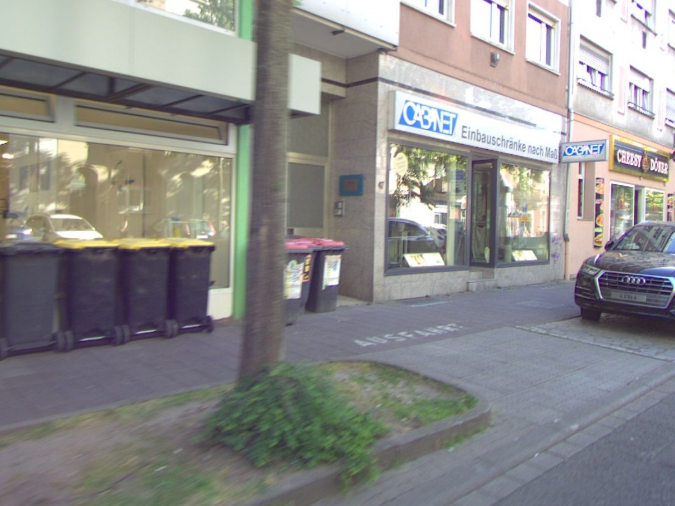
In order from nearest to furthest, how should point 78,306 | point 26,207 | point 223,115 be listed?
1. point 78,306
2. point 223,115
3. point 26,207

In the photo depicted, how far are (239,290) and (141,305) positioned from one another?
1807 millimetres

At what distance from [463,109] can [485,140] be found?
1.01 metres

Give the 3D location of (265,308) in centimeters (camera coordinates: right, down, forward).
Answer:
(-95, 69, 718)

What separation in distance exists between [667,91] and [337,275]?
18.4 m

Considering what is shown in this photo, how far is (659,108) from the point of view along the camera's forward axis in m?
20.7

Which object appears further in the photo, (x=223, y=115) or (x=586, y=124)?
(x=586, y=124)

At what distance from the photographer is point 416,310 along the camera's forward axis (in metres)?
8.82

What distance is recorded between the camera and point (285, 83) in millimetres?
3478

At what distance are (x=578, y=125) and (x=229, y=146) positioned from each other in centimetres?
1166

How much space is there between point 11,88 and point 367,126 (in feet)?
19.1

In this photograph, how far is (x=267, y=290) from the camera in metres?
7.21

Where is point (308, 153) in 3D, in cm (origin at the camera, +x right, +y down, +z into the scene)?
(-53, -171, 979)

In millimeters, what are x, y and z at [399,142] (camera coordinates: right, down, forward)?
(1069, -1911, 9980)

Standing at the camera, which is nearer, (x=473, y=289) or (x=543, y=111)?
(x=473, y=289)

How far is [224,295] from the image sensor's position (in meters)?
7.34

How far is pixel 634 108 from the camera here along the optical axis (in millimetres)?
18872

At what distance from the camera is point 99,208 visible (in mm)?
10433

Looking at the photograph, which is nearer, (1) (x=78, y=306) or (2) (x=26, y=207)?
(1) (x=78, y=306)

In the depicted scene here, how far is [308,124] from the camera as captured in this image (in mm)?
9858

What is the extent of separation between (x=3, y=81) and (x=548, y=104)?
495 inches

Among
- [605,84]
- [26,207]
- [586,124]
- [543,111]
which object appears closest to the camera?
[26,207]

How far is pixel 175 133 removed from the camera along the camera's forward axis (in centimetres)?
665
